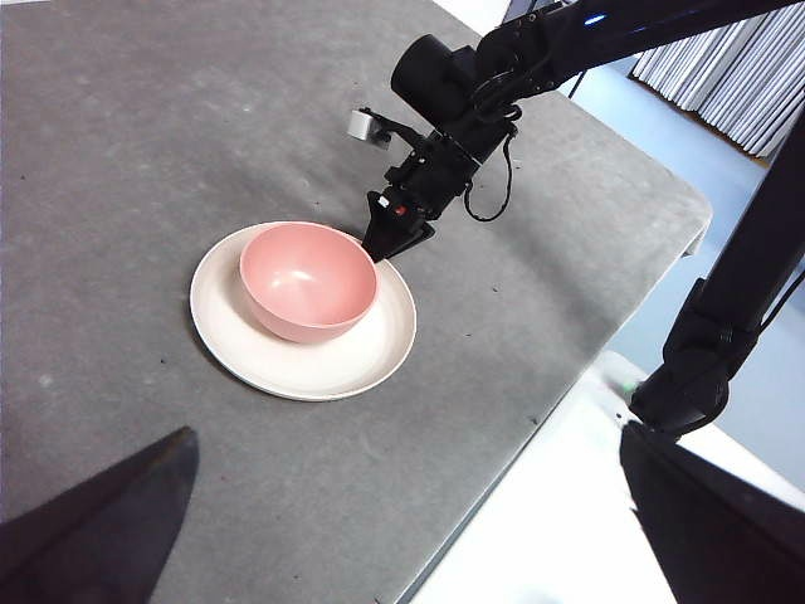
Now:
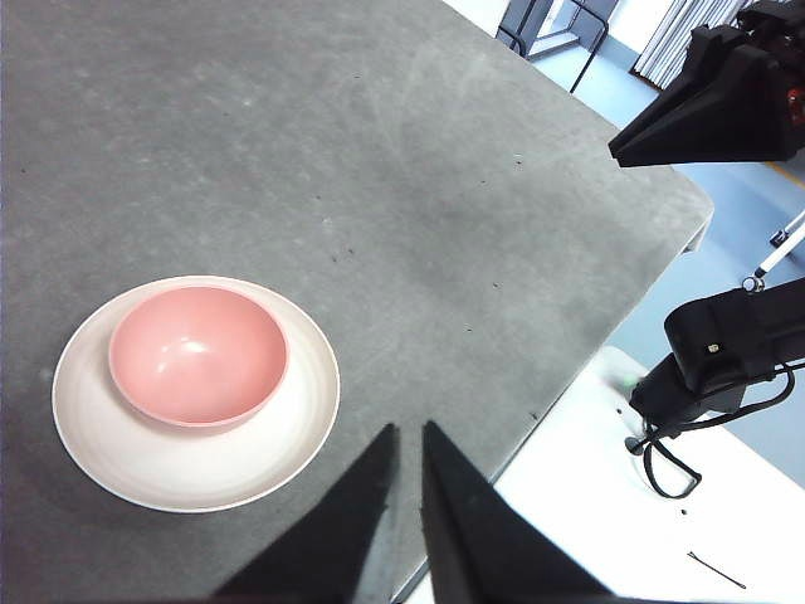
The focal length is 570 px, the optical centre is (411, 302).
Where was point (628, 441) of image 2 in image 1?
hidden
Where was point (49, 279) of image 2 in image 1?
[49, 286]
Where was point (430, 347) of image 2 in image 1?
[430, 353]
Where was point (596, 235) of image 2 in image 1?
[595, 240]
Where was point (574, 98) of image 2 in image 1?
[572, 104]
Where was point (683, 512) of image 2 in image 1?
hidden
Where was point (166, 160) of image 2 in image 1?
[166, 166]
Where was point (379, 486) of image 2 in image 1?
on the gripper
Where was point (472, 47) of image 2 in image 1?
hidden
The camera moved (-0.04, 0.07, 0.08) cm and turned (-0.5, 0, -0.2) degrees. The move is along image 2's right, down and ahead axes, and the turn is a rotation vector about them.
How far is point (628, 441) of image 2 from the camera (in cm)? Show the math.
Match in image 1: hidden, so can't triangulate
Depth ≈ 55.4 cm
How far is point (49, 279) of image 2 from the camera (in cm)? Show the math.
Match in image 1: (49, 286)
Lens distortion: small
With the camera's turn undone = (49, 286) rotated by (0.5, 0, 0.2) degrees = (49, 280)
Disparity in y = 280 - 279 = 1 px, too small to triangulate
Depth ≈ 47.7 cm
